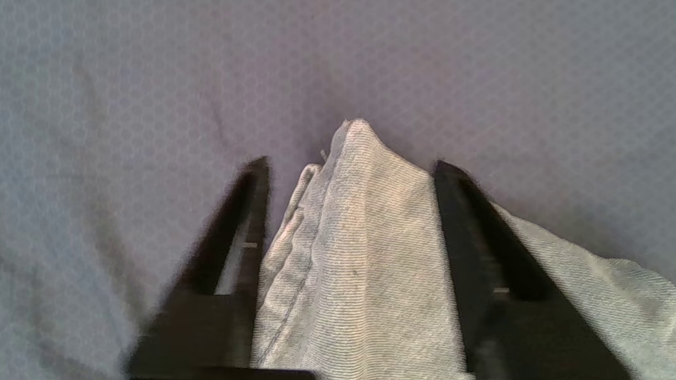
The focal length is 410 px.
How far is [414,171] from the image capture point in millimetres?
228

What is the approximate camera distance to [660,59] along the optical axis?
24.1cm

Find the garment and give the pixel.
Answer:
[352, 278]

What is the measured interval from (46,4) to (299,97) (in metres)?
0.15

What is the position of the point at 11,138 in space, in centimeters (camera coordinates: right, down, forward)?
(-17.8, -2.8, 21.3)

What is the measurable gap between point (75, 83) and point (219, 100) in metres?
0.08

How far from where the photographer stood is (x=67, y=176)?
0.21 meters

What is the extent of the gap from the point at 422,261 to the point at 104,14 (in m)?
0.22

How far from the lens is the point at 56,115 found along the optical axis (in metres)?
0.22

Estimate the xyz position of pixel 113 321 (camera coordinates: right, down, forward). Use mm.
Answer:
(-123, 72, 222)

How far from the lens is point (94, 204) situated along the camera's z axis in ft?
0.70

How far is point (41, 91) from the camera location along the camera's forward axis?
216 mm

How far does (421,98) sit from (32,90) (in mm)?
217

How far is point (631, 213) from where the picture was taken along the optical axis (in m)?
0.24

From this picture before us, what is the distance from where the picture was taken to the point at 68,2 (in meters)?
0.22
